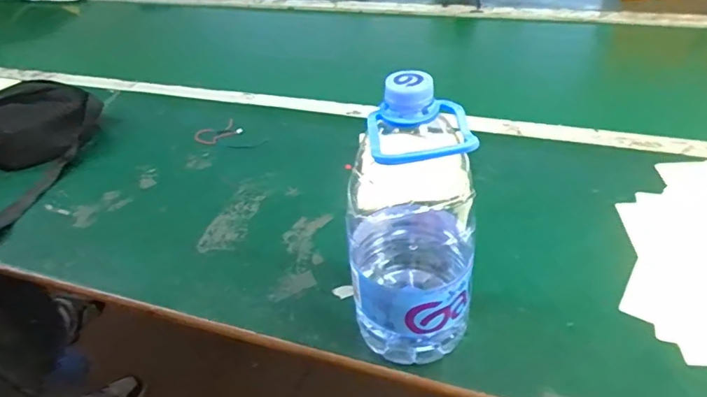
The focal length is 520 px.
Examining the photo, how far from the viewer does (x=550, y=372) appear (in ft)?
1.483

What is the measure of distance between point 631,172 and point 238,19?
104.4cm

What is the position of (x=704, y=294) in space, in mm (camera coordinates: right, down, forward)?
(327, 90, 486)

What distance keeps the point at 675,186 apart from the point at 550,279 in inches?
8.65

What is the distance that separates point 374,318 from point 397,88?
0.196 meters

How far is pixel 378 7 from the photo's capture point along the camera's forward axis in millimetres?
1222

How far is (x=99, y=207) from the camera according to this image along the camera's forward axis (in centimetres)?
67.9

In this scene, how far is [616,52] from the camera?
3.726 feet

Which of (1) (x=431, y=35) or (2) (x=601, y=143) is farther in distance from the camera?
(1) (x=431, y=35)

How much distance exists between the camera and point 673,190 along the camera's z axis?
607mm

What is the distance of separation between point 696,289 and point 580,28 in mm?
823

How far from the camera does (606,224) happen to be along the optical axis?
0.579m

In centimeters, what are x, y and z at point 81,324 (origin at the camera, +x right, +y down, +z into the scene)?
(-68.0, 31.6, 130.6)

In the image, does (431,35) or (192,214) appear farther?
(431,35)

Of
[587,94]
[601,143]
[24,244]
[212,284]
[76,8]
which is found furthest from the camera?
[76,8]

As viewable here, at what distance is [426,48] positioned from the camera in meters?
1.288

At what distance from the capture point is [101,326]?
1.326 metres

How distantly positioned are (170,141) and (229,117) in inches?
4.06

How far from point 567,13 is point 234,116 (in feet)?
2.307

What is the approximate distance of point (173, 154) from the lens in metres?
0.751

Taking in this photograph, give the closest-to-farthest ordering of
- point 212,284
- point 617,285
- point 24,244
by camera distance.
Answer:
1. point 617,285
2. point 212,284
3. point 24,244

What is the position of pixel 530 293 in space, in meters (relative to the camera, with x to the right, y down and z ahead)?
(0.175, 0.094, 0.516)

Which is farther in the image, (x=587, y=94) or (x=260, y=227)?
(x=587, y=94)
